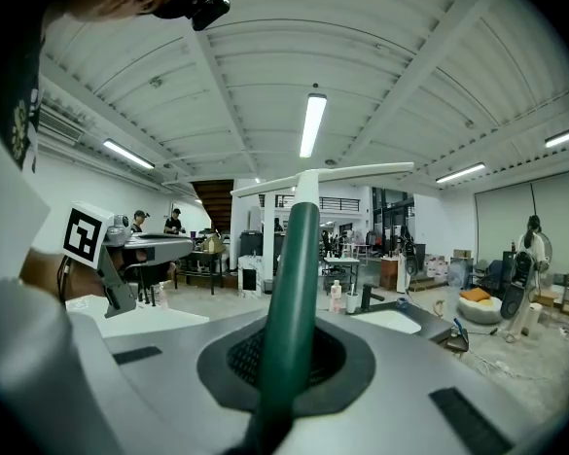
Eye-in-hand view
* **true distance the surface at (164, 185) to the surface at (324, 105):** 461 centimetres.
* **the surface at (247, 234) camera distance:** 356 centimetres.
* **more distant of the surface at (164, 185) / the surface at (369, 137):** The surface at (164, 185).
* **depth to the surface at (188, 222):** 533 centimetres.
